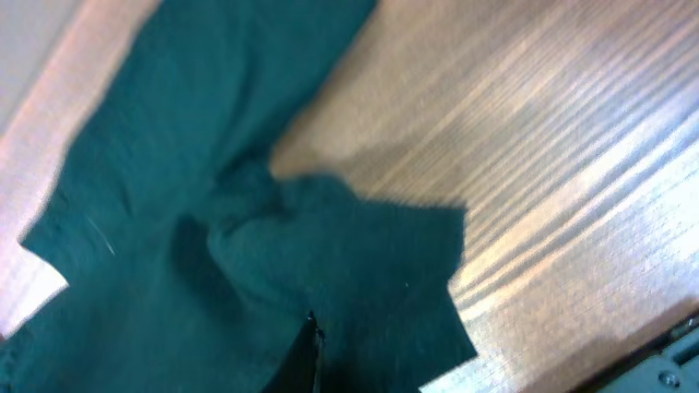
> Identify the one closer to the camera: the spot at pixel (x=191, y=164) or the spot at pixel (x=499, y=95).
the spot at pixel (x=499, y=95)
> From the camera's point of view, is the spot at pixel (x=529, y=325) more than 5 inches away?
yes
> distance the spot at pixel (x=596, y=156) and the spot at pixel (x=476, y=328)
6.7 inches
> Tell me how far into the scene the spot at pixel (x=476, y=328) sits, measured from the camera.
11.8 inches
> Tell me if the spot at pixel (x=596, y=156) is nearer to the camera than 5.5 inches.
no
